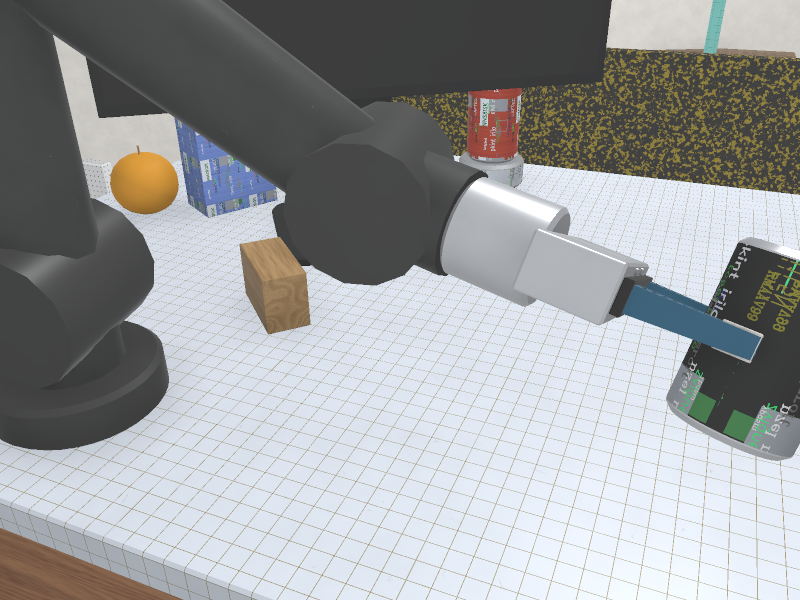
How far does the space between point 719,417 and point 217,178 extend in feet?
2.11

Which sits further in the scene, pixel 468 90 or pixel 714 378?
pixel 468 90

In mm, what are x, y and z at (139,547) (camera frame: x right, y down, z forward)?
(-154, 146, 427)

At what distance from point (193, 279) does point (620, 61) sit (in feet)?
2.13

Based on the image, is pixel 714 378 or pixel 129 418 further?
pixel 129 418

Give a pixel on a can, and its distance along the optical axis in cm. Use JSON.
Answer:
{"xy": [493, 125], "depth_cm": 90.0}

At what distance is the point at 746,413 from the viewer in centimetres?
38.8

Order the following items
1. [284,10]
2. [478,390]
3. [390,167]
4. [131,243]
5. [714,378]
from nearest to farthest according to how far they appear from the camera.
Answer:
[714,378] → [390,167] → [131,243] → [478,390] → [284,10]

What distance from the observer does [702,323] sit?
0.38 metres

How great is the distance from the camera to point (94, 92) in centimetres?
70.0

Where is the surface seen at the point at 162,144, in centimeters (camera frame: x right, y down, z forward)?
(-101.9, -66.7, 310.1)

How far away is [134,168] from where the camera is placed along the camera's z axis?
0.84 meters

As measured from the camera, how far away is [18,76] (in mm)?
416

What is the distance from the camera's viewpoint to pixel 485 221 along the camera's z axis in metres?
0.45

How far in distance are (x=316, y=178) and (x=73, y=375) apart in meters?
0.22

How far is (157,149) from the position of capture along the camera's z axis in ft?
10.20

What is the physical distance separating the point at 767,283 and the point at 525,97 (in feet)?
2.42

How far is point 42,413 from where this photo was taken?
48.6cm
